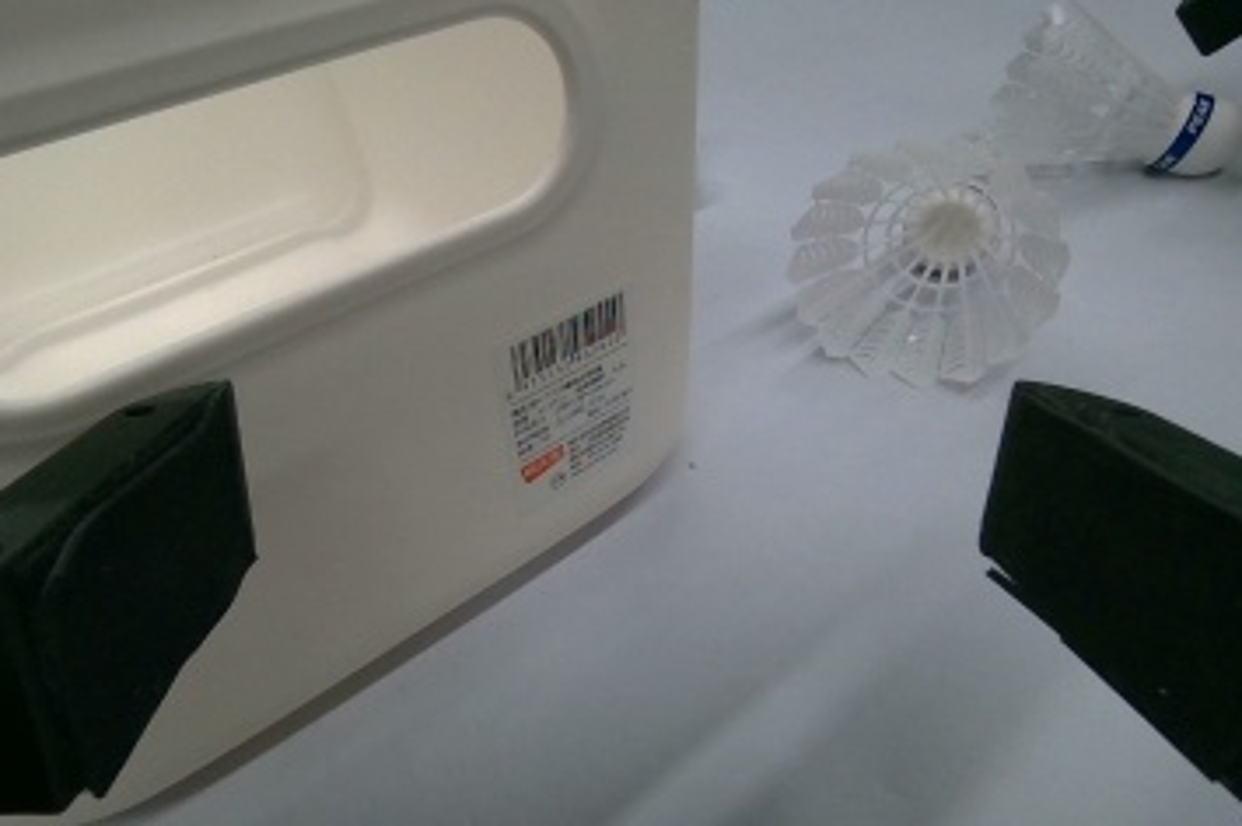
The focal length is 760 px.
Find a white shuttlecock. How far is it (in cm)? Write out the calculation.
Location: (932, 257)
Edges: (920, 147), (937, 381)
Size in the image = √((937 - 920)² + (381 - 147)²) = 235 px
Physical size ≈ 6.1 cm
Distance = focal length × physical size / size in the image = 760 × 6.1 / 235 = 19.7 cm
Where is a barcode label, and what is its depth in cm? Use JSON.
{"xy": [586, 330], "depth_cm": 13.7}
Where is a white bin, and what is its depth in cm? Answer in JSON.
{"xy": [313, 190], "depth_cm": 32.1}
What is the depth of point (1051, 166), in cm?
28.6
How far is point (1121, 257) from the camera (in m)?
0.24
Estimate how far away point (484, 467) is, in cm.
13.7
